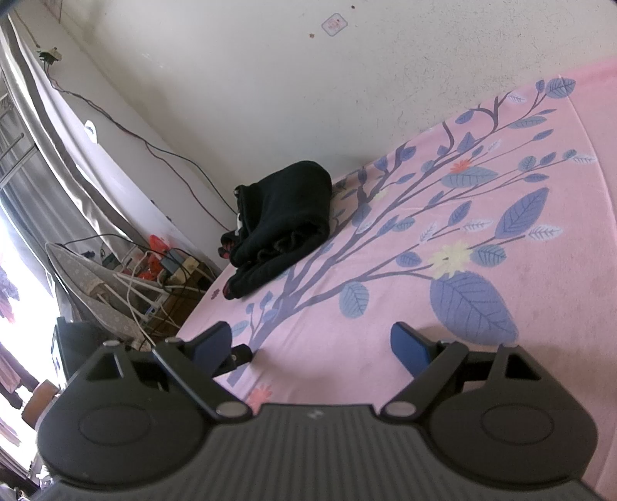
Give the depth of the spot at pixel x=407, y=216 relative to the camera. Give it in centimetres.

about 26 cm

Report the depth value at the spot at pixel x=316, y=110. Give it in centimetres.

about 41 cm

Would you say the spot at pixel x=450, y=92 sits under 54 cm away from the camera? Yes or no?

yes

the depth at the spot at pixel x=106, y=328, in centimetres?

about 52 cm

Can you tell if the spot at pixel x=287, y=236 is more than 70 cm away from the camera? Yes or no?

no

